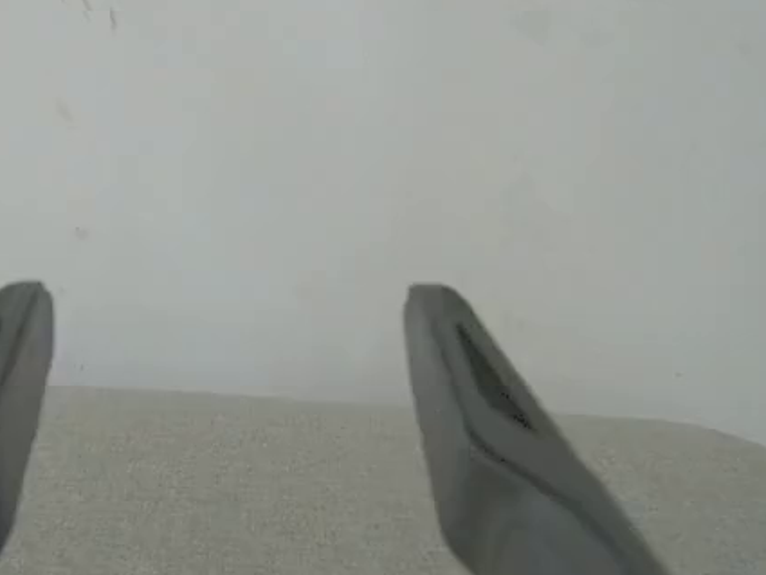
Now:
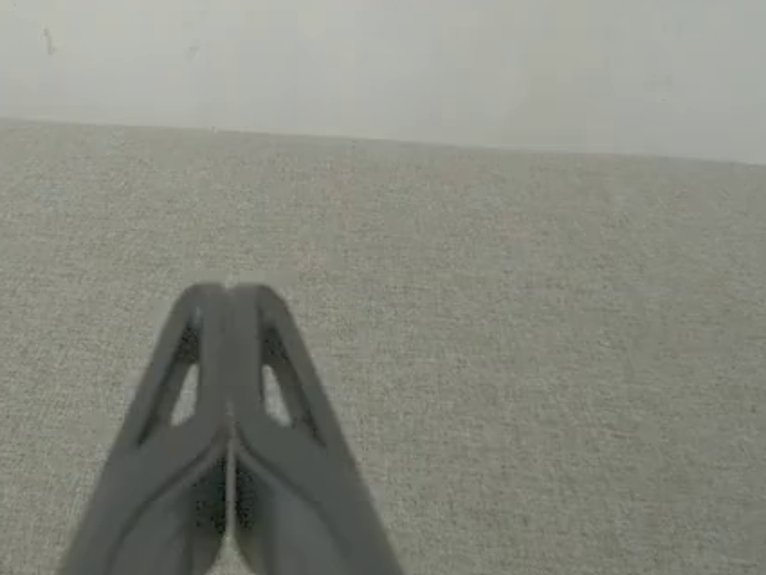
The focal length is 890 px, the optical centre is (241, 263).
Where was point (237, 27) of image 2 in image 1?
[103, 271]
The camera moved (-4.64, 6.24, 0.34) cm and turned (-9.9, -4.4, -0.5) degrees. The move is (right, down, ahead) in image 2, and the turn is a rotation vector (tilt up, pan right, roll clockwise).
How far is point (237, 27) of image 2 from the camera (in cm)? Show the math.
Same point in image 1: (103, 271)
Lens distortion: small
Without the rotation = (103, 271) rotated by (9.9, 4.4, 0.5) degrees = (172, 116)
Disparity in y = 116 - 27 = 89 px
Pixels from centre = 116 - 263 = -147 px
Depth = (focal length * move down - pixels from centre * move ahead) / disparity = (890 * 6.24 - (-147) * 0.34) / 89 = (5553.6 - (-49.98)) / 89 = 5603.58 / 89 = 63.0 cm
